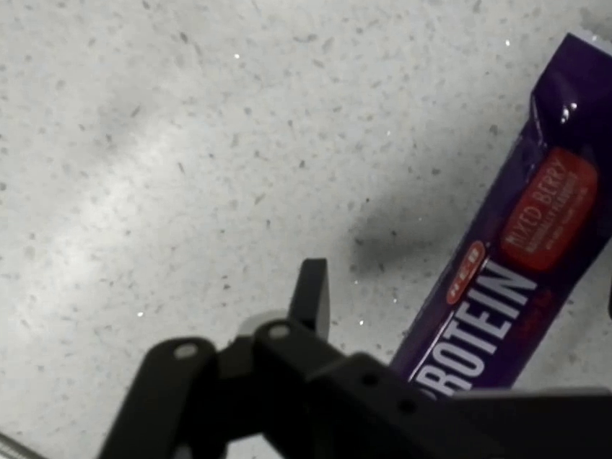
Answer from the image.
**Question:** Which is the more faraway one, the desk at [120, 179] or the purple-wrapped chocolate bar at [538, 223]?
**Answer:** the desk

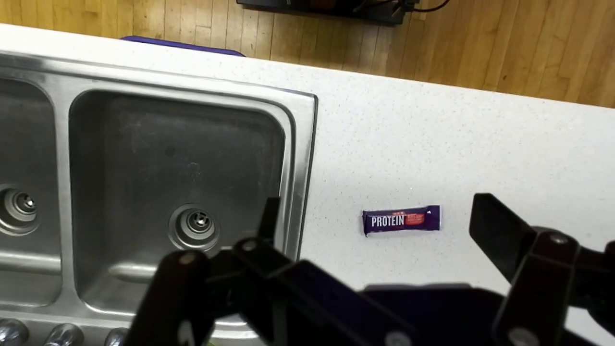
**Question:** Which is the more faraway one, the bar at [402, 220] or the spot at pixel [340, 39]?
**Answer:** the spot at pixel [340, 39]

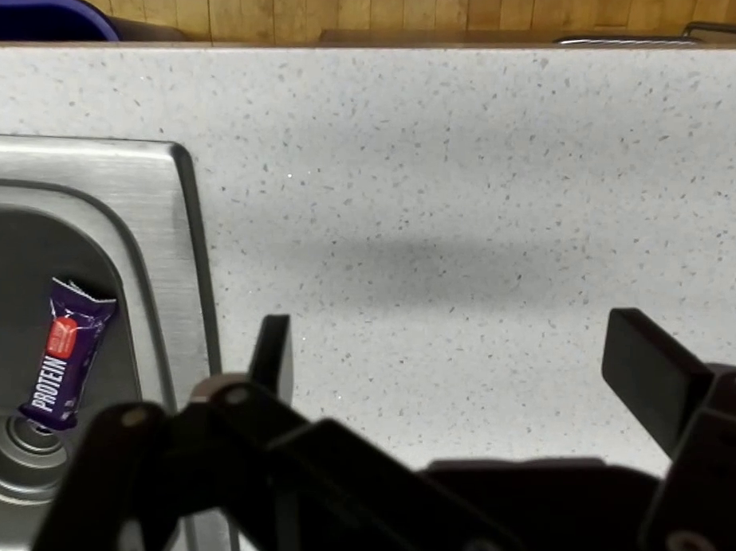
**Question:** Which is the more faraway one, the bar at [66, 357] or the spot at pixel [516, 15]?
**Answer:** the spot at pixel [516, 15]

